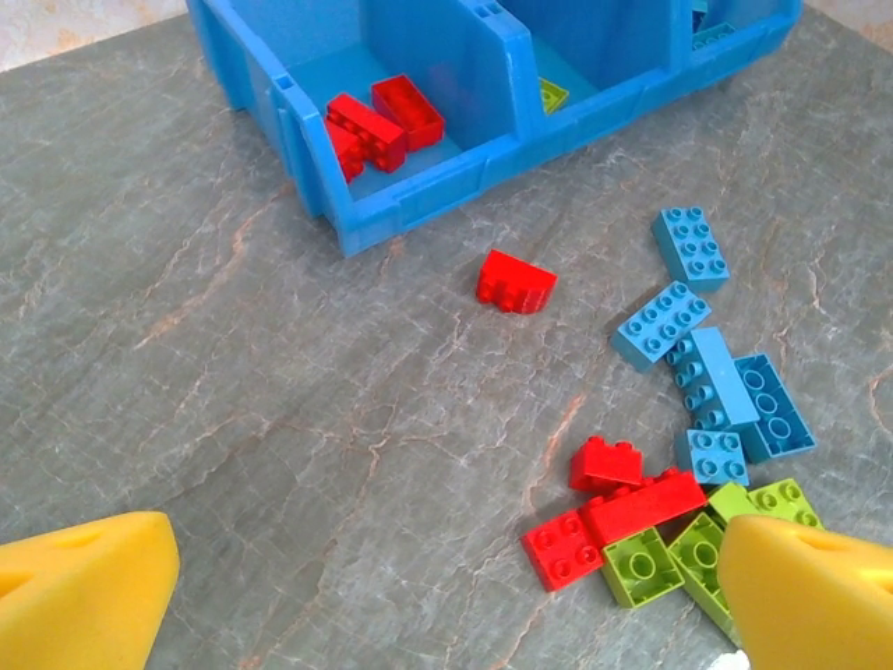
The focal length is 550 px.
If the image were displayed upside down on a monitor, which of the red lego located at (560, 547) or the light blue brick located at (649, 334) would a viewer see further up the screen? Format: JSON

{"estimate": "the red lego"}

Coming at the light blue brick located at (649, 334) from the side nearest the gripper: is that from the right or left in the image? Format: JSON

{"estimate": "left"}

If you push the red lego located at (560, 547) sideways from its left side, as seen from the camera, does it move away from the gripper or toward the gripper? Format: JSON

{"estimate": "away from the gripper"}

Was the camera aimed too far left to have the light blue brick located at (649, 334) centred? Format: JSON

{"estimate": "yes"}

